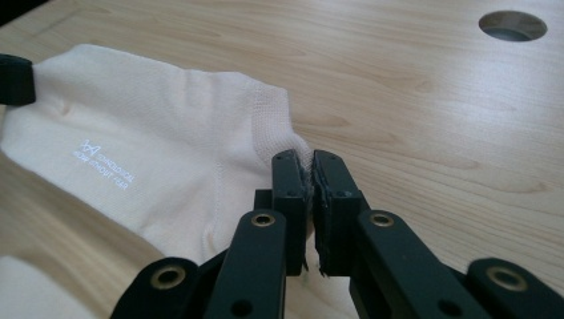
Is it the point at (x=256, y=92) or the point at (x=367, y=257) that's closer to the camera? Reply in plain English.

Pretty sure it's the point at (x=367, y=257).

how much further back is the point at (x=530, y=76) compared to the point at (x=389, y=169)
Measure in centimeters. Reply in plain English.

Estimated 3.2cm.

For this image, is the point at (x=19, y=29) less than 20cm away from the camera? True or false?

False.

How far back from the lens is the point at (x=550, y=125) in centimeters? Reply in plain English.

Somewhere near 18.2cm.

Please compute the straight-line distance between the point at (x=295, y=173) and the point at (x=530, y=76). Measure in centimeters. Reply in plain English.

22.7cm

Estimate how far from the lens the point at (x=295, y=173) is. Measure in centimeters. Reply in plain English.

8.4cm or so.

